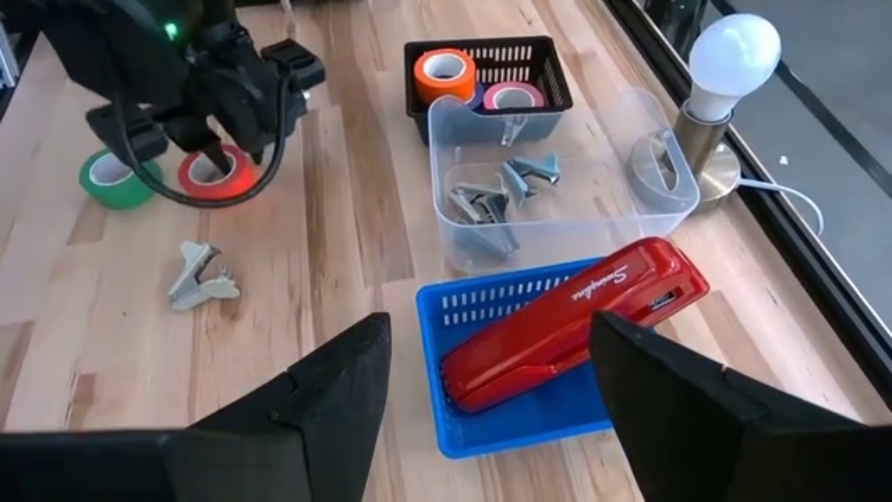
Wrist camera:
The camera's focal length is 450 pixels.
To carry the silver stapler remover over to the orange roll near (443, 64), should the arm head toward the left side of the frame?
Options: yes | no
no
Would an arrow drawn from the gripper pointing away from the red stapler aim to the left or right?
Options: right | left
left
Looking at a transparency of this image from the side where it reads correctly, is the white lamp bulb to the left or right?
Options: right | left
right
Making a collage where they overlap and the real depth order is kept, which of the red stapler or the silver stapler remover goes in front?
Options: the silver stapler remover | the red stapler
the red stapler
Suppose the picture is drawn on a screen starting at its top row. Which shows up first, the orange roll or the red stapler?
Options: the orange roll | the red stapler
the orange roll
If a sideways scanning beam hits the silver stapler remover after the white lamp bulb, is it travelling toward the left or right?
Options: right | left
left
